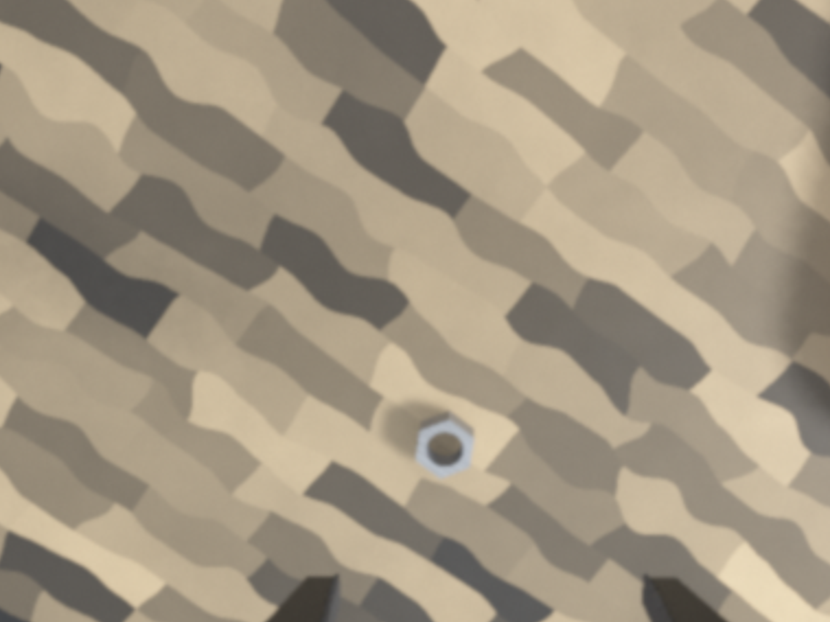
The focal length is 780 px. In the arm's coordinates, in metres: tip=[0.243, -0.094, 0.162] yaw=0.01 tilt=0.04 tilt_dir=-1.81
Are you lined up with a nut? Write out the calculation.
Nut: at (452, 461)
Where the gripper would land: (478, 436)
Error right in the image ≈ -0.007 m
Error up in the image ≈ -0.006 m
Image right, in the arm's axes = (cos(yaw), sin(yaw)) = (cos(0.01), sin(0.01)) = (1.000, 0.010)
Image up, in the arm's axes = (-sin(yaw), cos(yaw)) = (-0.010, 1.000)
Move = error right × image right + error up × image up = -0.007 × (1.000, 0.010) + (-0.006) × (-0.010, 1.000) = (-0.007, -0.006) m
Target = tip + move = (0.243, -0.094) + (-0.007, -0.006) = (0.236, -0.100) m
Distance to move = √((-0.007)² + (-0.006)²) = 0.009 m
Lined up (within 0.02 m)? 0.009 < 0.02, so yes
